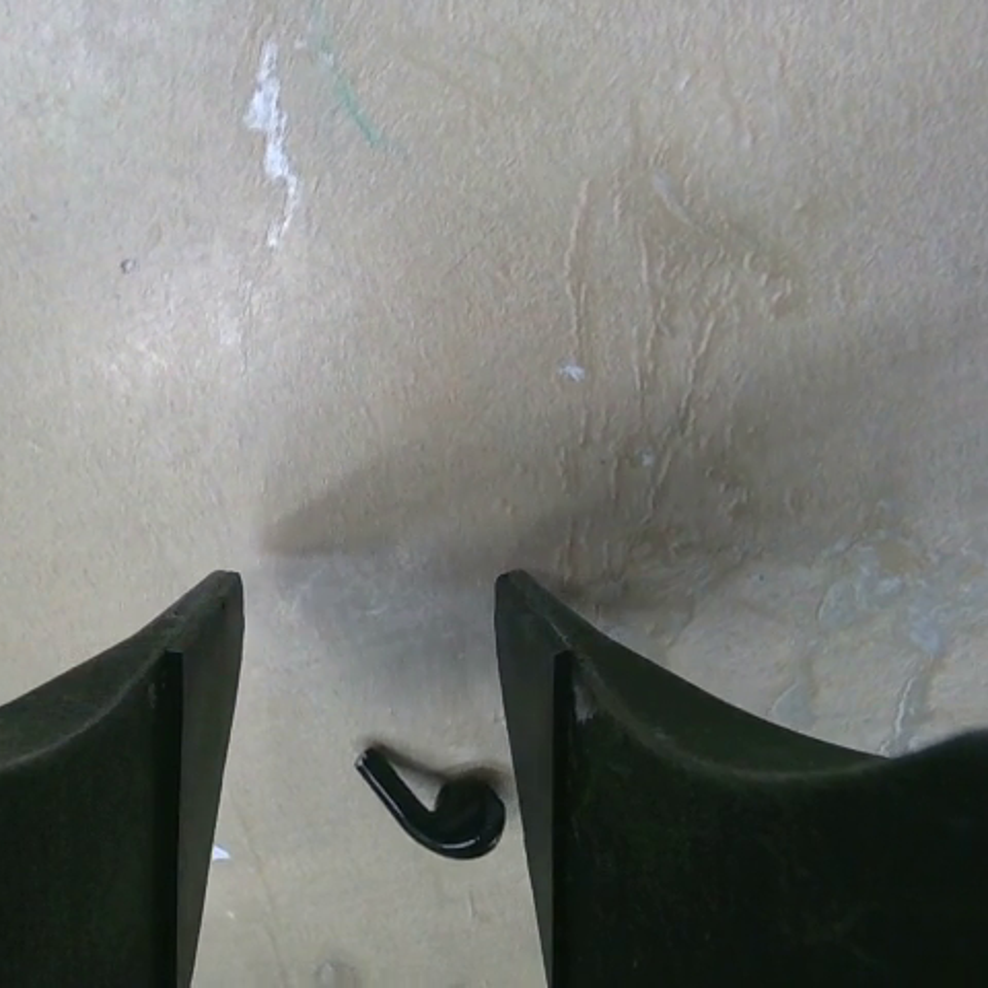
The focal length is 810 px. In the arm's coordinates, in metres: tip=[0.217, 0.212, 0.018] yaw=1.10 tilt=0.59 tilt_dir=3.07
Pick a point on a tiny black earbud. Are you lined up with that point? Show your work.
Tiny black earbud: pixel (466, 824)
Going straight down, the gripper lands at: (379, 573)
Gap right in the picture ~ 0.018 m
Gap up in the picture ~ -0.058 m
Picture right, in the arm's axes = (cos(yaw), sin(yaw)) = (cos(1.10), sin(1.10)) = (0.454, 0.891)
Picture up, in the arm's axes = (-sin(yaw), cos(yaw)) = (-0.891, 0.454)
Move = gap right * picture right + gap up * picture up = 0.018 * (0.454, 0.891) + (-0.058) * (-0.891, 0.454) = (0.060, -0.010) m
New position = tip + move = (0.217, 0.212) + (0.060, -0.010) = (0.277, 0.202) m
Length of the move = sqrt(0.060**2 + (-0.010)**2) = 0.061 m
Lined up (within 0.02 m)? 0.061 >= 0.02, so no
